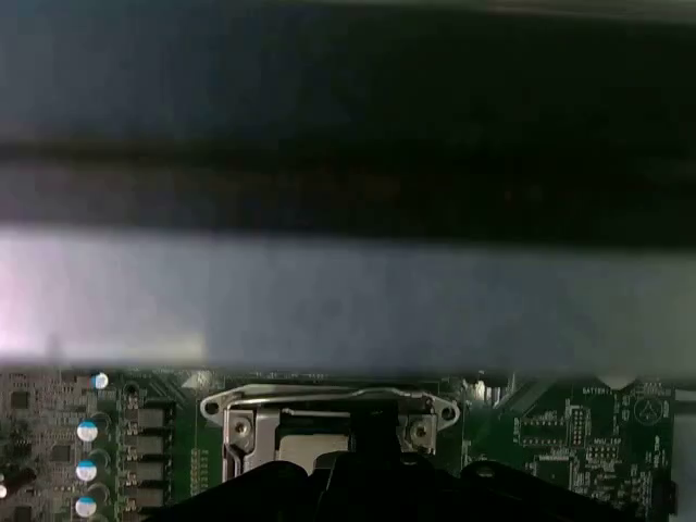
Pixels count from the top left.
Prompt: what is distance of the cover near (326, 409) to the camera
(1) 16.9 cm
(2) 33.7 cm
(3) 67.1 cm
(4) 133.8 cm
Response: 1

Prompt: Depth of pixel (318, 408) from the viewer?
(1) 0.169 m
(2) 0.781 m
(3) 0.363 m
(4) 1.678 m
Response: 1

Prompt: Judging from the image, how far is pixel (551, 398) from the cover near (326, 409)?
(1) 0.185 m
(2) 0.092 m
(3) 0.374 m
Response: 2

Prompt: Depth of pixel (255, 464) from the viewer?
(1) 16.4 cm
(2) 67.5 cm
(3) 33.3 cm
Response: 1

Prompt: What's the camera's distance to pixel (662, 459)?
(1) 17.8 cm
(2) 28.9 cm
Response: 1

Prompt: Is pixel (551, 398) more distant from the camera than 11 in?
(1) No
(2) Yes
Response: 1

